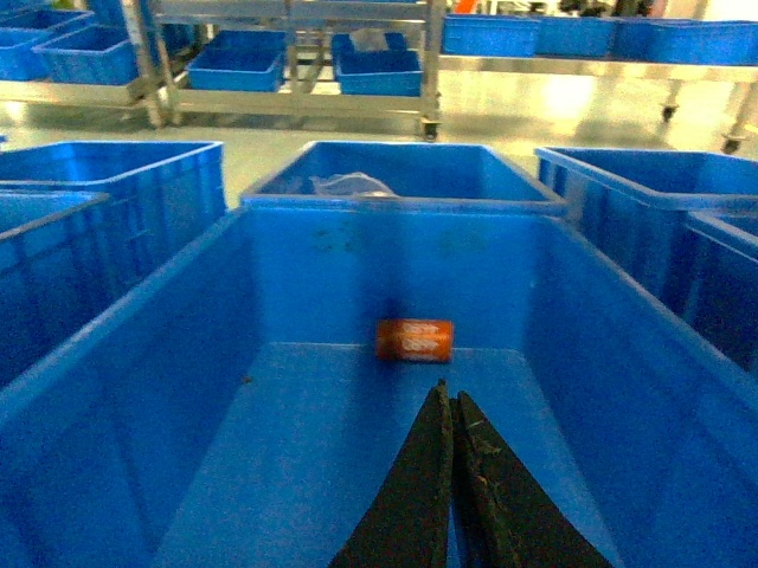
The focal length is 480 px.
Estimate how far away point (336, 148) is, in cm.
89.6
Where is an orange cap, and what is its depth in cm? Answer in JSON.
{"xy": [416, 341], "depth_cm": 48.0}
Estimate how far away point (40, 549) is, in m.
0.20
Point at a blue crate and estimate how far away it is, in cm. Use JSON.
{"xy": [142, 354], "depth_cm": 27.9}
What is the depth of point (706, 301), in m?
0.46
